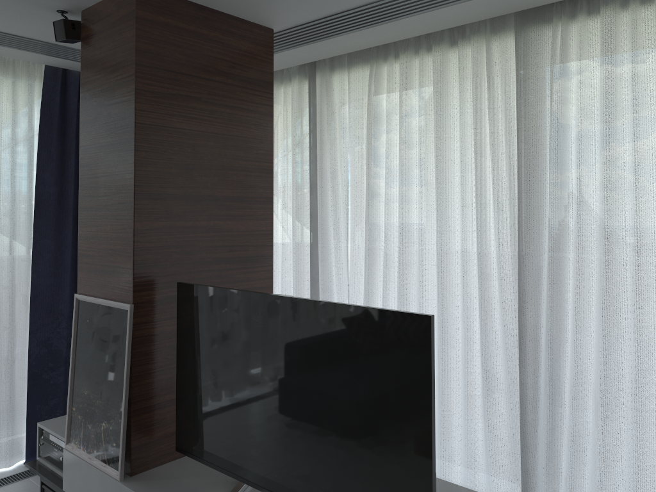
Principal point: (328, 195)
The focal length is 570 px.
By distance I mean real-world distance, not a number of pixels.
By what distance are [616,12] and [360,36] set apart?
4.11 ft

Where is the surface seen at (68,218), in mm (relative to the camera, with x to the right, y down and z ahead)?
(-1729, 155, 3767)

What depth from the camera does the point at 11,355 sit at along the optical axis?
3533mm

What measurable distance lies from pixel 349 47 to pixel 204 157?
3.93 feet

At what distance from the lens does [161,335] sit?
2.43 m

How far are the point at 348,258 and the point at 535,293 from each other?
3.85 feet

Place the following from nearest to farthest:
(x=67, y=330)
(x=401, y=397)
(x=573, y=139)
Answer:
(x=401, y=397) < (x=573, y=139) < (x=67, y=330)

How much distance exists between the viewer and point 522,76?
2.79 m

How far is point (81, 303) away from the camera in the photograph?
103 inches

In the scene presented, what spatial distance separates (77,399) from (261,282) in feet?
3.24

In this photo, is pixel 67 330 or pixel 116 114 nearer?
pixel 116 114

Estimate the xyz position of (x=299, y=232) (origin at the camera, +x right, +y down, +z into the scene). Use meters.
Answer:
(-0.19, 0.25, 3.78)

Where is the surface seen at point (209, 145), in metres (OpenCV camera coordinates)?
(-0.56, -0.24, 2.65)

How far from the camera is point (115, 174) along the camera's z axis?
2456 millimetres

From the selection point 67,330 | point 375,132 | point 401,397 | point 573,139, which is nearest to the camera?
point 401,397

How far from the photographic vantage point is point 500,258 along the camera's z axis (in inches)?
112

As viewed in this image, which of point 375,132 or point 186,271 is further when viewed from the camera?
point 375,132

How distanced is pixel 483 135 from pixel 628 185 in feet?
2.42

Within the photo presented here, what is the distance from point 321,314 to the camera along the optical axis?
6.07 feet

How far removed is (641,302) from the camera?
2.41 m

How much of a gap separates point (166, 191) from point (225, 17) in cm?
91

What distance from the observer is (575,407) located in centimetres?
257

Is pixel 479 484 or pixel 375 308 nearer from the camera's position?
pixel 375 308
